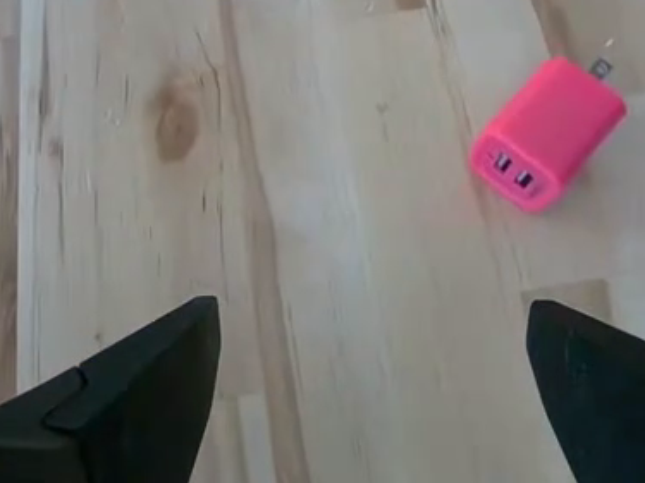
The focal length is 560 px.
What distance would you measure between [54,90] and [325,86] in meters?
0.114

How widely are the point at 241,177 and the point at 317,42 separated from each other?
68 millimetres

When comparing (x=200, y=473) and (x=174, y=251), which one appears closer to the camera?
(x=200, y=473)

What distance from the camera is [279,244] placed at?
0.681 ft

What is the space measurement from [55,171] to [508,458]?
0.198m

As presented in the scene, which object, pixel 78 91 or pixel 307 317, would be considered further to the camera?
pixel 78 91

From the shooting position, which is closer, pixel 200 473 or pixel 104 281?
pixel 200 473

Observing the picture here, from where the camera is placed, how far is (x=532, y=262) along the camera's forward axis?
0.201 meters

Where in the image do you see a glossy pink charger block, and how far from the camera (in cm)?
(547,134), 18.1 cm

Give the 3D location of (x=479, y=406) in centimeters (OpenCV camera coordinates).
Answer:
(5.2, 5.5, 18.7)

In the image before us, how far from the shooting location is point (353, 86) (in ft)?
0.741

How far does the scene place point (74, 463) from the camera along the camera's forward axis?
57mm

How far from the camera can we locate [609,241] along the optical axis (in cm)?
20.1

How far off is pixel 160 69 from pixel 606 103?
0.172 metres

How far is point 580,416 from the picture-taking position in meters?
0.088

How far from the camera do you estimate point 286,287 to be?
20.3cm

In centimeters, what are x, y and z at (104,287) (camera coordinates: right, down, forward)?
(-8.1, 1.7, 20.6)

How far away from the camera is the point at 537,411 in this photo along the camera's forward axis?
18.5 centimetres
